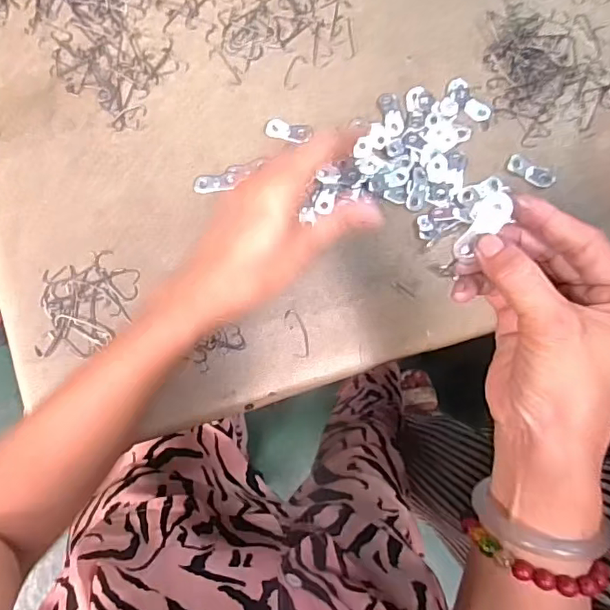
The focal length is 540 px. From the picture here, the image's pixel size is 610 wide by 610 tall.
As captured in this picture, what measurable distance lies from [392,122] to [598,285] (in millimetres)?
247

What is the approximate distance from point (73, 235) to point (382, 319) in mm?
266

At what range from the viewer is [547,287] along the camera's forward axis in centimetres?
27.3

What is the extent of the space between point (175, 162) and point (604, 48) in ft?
1.20

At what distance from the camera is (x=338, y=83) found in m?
0.48

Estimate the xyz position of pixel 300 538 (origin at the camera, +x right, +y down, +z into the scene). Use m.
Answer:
(-0.009, 0.211, 0.481)

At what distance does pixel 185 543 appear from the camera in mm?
418

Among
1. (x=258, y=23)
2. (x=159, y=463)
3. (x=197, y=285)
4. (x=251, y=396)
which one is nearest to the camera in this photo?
(x=197, y=285)

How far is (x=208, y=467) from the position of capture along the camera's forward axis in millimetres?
581

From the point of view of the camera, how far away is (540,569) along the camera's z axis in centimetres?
29.4

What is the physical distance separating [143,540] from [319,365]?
0.21 m

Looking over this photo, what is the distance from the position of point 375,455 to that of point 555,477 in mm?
469

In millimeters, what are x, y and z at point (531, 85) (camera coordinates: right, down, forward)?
(177, -178, 487)

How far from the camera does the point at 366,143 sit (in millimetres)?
470

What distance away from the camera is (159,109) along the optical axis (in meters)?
0.45

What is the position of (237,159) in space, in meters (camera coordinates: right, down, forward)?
(-0.061, -0.123, 0.455)

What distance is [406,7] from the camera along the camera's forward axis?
1.612 feet

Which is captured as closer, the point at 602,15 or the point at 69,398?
the point at 69,398

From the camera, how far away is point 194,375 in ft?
1.38

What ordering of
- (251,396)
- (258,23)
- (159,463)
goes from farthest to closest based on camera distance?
(159,463), (258,23), (251,396)

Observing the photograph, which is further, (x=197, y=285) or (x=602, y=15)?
(x=602, y=15)

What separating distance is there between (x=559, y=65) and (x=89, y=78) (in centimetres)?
39.4

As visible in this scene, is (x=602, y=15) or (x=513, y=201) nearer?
(x=513, y=201)
